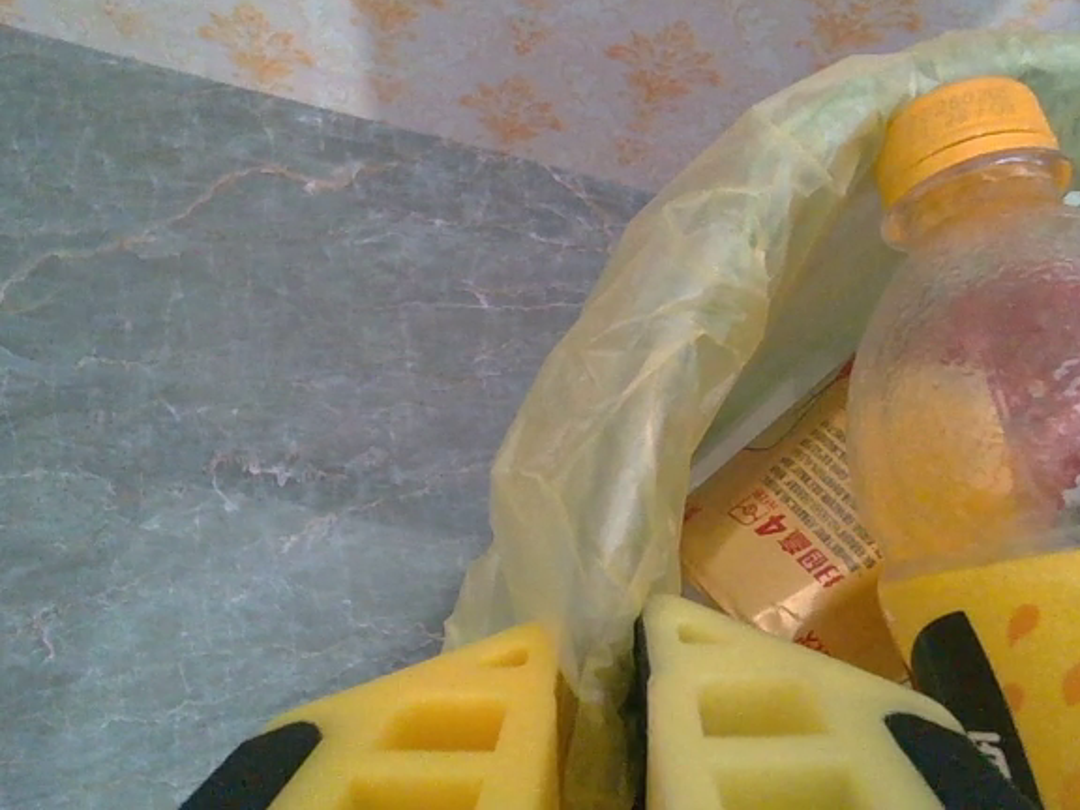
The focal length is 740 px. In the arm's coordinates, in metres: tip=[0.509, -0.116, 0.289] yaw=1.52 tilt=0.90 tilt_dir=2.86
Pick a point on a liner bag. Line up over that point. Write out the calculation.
Liner bag: at (638, 379)
Going straight down, the gripper lands at: (600, 634)
Gap right in the image ≈ 0.002 m
Gap up in the image ≈ 0.031 m
Image right, in the arm's axes = (cos(yaw), sin(yaw)) = (cos(1.52), sin(1.52)) = (0.051, 0.999)
Image up, in the arm's axes = (-sin(yaw), cos(yaw)) = (-0.999, 0.051)
Move = gap right × image right + gap up × image up = 0.002 × (0.051, 0.999) + 0.031 × (-0.999, 0.051) = (-0.031, 0.004) m
Goal = tip + move = (0.509, -0.116) + (-0.031, 0.004) = (0.478, -0.112) m
Length of the move = √((-0.031)² + 0.004²) = 0.031 m
Lined up already (within 0.02 m)? 0.031 ≥ 0.02, so no
